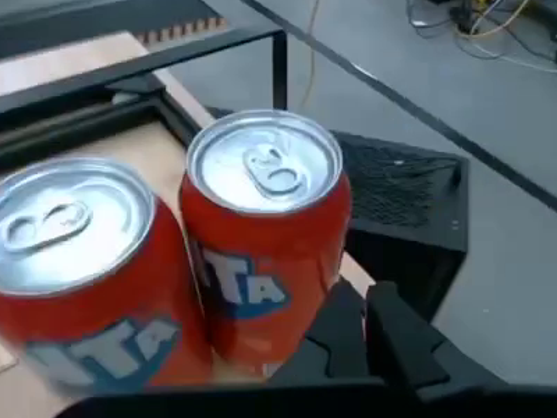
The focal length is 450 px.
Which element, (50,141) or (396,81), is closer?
(50,141)

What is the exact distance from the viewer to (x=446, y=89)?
6.432 feet

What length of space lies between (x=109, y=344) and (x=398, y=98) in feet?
6.32

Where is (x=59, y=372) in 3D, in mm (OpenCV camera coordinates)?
(-71, 53, 151)

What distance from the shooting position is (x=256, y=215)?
5.70 inches

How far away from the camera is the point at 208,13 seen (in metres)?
2.33

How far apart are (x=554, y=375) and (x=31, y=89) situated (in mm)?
1221

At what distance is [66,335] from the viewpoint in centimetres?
13.5

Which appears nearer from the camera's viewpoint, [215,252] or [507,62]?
[215,252]

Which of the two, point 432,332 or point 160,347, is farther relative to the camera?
point 160,347

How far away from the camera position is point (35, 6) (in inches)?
91.50

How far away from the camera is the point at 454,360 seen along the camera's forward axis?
65 mm

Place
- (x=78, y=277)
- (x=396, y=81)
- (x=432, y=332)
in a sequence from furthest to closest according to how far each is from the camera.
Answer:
(x=396, y=81), (x=78, y=277), (x=432, y=332)

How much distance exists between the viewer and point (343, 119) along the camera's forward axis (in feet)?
5.94

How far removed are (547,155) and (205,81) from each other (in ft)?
4.54

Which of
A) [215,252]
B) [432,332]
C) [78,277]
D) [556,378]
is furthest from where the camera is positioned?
[556,378]

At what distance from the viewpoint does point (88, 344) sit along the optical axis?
5.50 inches

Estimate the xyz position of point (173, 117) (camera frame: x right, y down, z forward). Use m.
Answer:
(-0.097, -0.085, 0.437)

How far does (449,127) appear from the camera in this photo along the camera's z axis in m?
1.77

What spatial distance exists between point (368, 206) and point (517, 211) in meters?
0.97

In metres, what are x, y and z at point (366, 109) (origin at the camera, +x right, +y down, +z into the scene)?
(0.368, -0.410, 1.856)

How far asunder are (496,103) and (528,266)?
2.907ft

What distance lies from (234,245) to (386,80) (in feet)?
6.61
